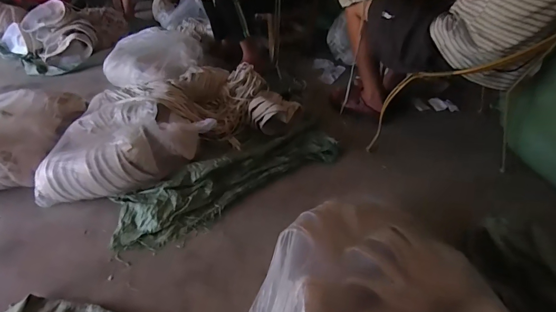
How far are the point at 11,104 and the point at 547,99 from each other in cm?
181.8

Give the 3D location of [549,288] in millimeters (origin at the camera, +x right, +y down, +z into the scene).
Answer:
(607, 297, 802)

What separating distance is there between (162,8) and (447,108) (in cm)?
174.7

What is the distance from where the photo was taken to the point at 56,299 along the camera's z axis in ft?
2.91

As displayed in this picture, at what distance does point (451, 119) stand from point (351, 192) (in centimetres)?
77.6

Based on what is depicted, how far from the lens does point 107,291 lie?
892 mm

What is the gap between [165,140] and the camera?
3.902 feet

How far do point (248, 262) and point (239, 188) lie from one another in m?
0.28

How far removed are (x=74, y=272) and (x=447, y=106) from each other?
4.995 ft

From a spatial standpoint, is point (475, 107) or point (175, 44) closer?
point (475, 107)

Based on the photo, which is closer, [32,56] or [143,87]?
[143,87]

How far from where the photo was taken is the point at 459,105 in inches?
61.21

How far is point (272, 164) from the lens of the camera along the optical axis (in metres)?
1.25

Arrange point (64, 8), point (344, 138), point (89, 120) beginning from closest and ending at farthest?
point (89, 120), point (344, 138), point (64, 8)

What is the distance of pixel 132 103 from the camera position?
1272 millimetres

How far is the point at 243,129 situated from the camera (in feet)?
4.70

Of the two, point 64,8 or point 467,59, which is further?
point 64,8

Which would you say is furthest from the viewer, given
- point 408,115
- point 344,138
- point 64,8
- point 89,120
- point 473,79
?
point 64,8

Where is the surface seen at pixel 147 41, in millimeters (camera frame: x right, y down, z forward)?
(-644, -566, 1768)

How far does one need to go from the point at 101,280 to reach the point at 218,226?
0.33 metres

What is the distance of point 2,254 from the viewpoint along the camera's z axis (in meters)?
1.01

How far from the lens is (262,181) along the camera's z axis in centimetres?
120.1

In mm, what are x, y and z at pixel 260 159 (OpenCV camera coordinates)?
(-62, 14, 1260)
